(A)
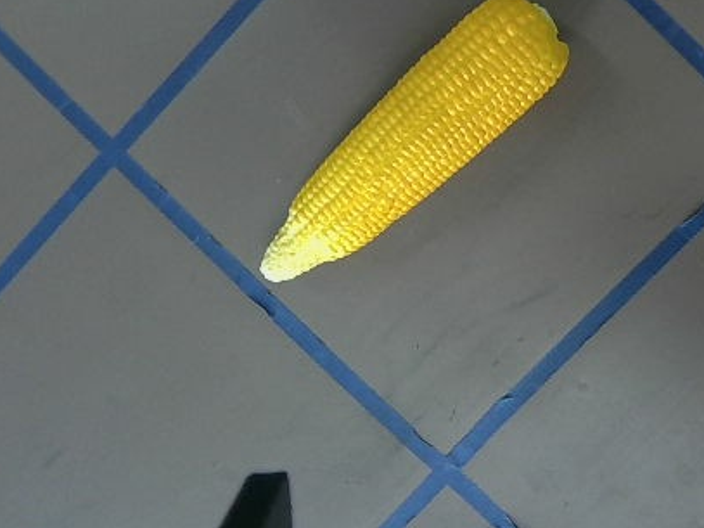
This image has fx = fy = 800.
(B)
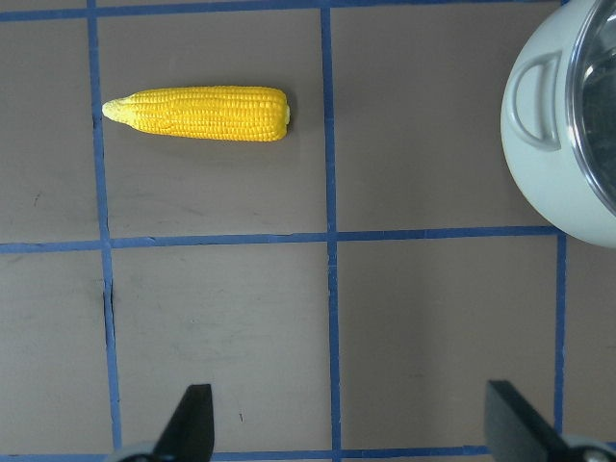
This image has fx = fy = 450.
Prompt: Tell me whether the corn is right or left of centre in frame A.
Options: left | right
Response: right

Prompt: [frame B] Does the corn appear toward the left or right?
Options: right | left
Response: left

